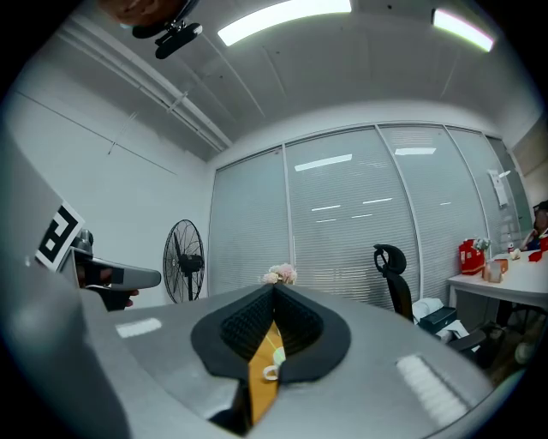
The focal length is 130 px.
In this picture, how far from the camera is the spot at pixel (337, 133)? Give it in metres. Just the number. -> 1.223
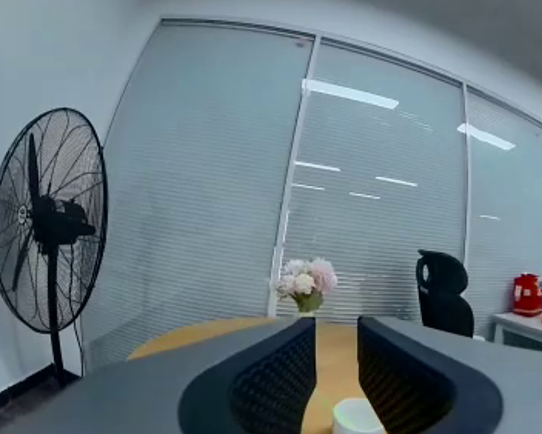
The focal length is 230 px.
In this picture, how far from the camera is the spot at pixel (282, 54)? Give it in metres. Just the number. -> 1.254
